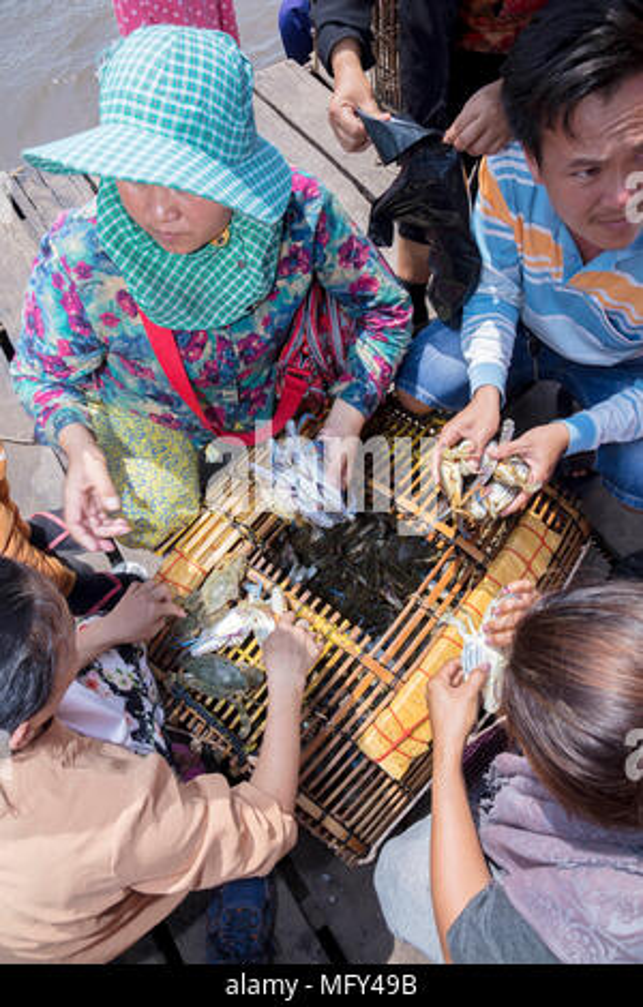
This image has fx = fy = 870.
(1) How much distance separates the camera from the black plastic bag at pixel (427, 208)?
A: 1.37 m
B: 2.17 m
Solution: A
(2) Which object has the greater depth, the woman wearing bucket hat at pixel (189, 292) or the green and white bucket hat at pixel (189, 155)?
A: the woman wearing bucket hat
B: the green and white bucket hat
Solution: A
(3) How far away does the woven bamboo basket at pixel (350, 654) sit from the point where this was shot?
A: 2.55 m
B: 1.30 m
Solution: B
(4) How far away does the point at (208, 667) sit from the point where this was shot?
A: 2.17 m
B: 1.31 m
Solution: B
(5) Could you estimate how far the point at (517, 455) is from the camera?
A: 1.35 m
B: 1.94 m
Solution: A
